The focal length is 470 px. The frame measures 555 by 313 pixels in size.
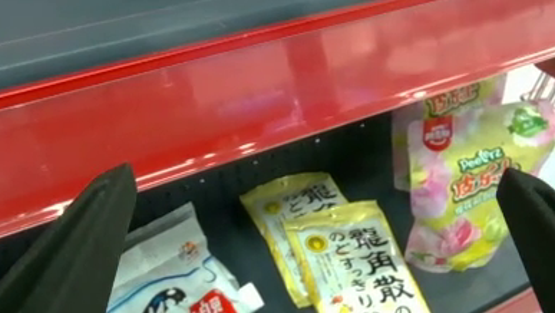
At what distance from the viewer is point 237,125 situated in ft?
0.55

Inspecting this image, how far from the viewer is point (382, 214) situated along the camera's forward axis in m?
0.61

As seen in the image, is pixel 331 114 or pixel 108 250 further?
pixel 331 114

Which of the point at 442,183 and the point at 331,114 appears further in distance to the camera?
the point at 442,183

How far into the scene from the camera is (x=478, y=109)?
0.50 metres

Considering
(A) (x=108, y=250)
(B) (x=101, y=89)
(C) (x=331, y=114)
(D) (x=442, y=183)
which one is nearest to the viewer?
(A) (x=108, y=250)

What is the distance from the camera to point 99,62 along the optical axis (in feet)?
0.49

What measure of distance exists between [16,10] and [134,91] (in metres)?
0.06

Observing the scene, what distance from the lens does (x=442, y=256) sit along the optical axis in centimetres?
55.3

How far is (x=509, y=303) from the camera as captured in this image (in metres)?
0.55

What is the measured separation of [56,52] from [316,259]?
1.465 ft

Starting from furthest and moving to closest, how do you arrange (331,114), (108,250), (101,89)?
1. (331,114)
2. (101,89)
3. (108,250)

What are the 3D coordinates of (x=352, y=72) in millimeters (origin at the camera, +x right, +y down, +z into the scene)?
(28, -31, 179)

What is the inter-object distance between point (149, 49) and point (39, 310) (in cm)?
9.6

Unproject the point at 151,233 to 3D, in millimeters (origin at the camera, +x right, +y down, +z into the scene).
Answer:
(-153, 93, 563)

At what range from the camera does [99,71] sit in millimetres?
146

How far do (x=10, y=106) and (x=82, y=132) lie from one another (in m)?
0.02

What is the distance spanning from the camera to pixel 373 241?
0.58 m

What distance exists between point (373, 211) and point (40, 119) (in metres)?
0.52

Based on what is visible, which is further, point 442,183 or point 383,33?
point 442,183

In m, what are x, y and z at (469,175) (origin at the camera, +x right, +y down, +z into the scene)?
(0.206, 0.021, 0.504)

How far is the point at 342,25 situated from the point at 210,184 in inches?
18.80

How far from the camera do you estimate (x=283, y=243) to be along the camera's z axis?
0.58 metres
